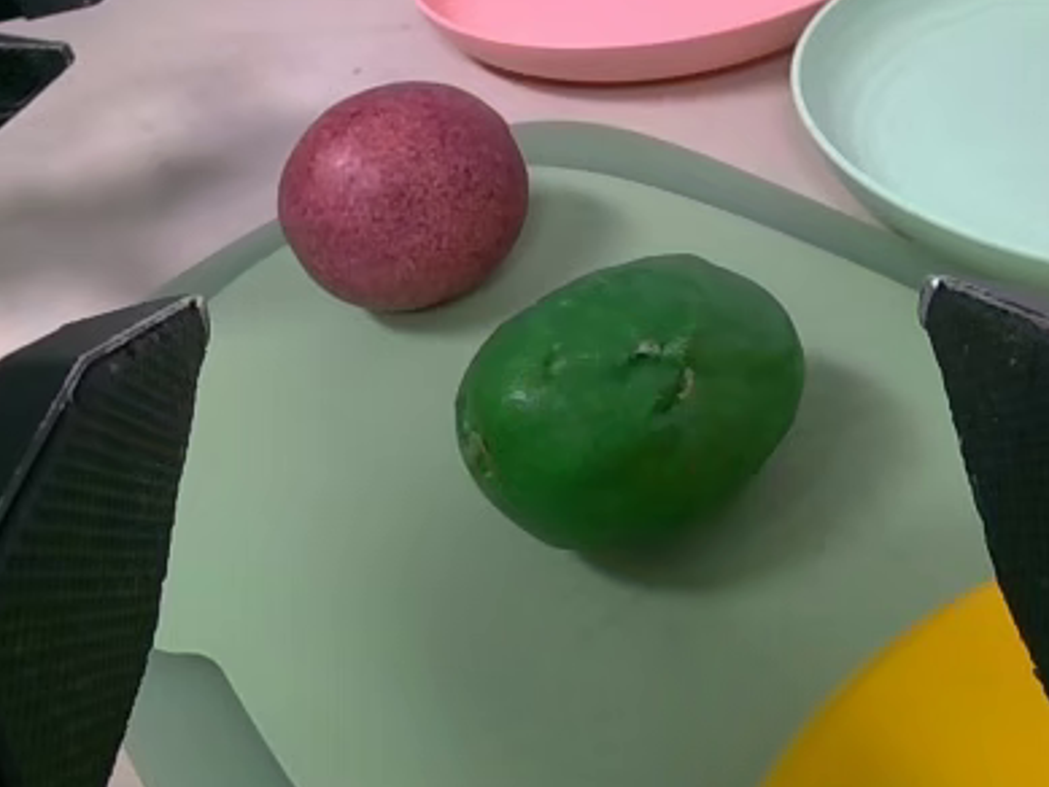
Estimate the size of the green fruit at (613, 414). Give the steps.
Physical size ~ 6.6 cm
Edges: (478, 482), (791, 325)
Apparent size = sqrt((791 - 478)**2 + (482 - 325)**2) = 350 px
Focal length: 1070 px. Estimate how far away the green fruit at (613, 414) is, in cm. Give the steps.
Depth = focal length * physical size / apparent size = 1070 * 6.6 / 350 = 20.2 cm
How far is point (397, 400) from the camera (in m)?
0.26
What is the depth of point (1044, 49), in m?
0.32
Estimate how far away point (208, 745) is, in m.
0.20
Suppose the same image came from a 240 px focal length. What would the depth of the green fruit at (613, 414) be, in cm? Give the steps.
Depth = focal length * physical size / apparent size = 240 * 6.6 / 350 = 4.5 cm
